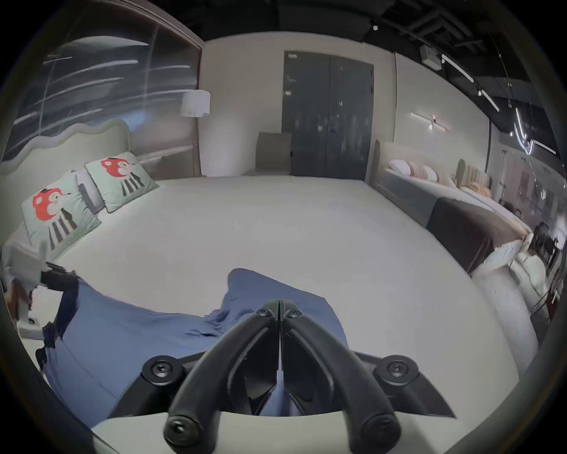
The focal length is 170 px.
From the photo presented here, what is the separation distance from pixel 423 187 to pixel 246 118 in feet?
8.284

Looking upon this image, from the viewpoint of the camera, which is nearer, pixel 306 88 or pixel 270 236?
pixel 270 236

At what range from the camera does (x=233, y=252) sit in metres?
0.378

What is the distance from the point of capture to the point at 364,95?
6.277 feet

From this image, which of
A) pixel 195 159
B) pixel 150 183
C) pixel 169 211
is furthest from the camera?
pixel 195 159

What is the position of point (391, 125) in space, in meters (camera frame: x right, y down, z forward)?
(1.811, -1.724, 2.090)

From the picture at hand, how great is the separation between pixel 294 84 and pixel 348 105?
88.3cm

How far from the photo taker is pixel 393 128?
2.113 meters

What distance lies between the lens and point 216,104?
6.627 feet

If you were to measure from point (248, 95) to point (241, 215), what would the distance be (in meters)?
2.450

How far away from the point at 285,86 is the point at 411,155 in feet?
7.551

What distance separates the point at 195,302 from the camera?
0.249 m

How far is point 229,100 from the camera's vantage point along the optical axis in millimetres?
2007

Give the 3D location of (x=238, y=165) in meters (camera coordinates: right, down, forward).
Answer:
(-0.721, -0.984, 2.492)

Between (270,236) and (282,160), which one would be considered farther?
(282,160)

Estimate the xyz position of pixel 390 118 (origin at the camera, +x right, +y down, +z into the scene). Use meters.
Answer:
(1.784, -1.825, 2.032)

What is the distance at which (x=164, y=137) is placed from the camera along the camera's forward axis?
152.2 cm

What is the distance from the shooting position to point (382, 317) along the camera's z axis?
22.9 cm

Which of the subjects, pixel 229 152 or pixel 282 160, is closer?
pixel 282 160

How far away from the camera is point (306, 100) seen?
2.032m

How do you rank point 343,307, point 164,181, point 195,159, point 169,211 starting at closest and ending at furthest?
point 343,307, point 169,211, point 164,181, point 195,159

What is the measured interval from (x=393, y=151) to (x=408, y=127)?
0.680 metres

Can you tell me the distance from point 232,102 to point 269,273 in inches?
107.49
